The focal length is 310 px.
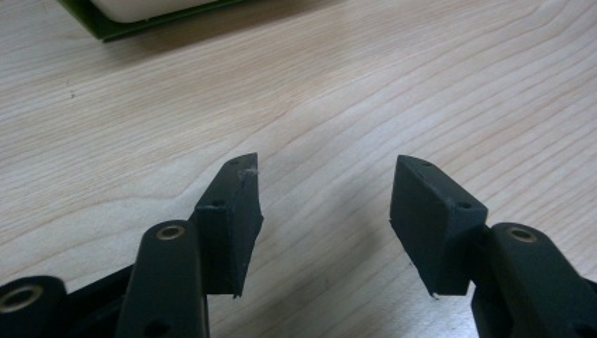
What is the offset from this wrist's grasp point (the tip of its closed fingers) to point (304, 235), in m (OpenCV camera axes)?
(-0.007, 0.018, 0.004)

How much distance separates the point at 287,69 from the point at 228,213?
10.0 cm

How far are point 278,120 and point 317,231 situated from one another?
0.174 feet

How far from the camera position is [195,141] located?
0.438 feet

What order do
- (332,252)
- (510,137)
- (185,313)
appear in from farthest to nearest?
(510,137) > (332,252) > (185,313)

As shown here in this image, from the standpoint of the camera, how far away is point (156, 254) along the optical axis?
0.06m

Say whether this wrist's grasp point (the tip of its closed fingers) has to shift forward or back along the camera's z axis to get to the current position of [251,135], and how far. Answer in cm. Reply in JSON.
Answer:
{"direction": "forward", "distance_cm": 2.2}

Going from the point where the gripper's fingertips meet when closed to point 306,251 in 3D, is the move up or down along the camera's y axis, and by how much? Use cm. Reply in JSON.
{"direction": "down", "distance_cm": 2.3}

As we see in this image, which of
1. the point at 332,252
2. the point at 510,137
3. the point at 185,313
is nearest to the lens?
the point at 185,313

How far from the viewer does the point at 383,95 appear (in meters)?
0.14

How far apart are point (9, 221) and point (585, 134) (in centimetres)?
24.5

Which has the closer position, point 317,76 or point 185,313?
point 185,313

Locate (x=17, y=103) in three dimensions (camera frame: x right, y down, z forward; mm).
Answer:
(-130, -30, 140)

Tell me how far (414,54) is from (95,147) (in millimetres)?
158

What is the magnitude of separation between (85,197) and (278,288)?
0.09 m

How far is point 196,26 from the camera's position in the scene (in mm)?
163

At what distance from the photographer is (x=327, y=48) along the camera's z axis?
0.16m

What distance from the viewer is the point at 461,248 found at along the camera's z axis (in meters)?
0.07

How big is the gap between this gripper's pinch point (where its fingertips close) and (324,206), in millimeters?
12

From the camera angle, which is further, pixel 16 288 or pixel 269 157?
pixel 269 157

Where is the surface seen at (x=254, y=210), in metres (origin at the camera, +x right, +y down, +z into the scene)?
(-0.013, 0.012, 0.093)

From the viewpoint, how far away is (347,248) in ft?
0.38

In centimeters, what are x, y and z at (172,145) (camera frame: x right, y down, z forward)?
(-5.5, -1.0, 13.3)

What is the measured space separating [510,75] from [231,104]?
0.455 ft

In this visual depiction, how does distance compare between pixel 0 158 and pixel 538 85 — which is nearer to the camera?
pixel 0 158

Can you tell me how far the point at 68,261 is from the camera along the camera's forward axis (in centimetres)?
11.2

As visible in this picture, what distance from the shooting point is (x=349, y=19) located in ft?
0.55
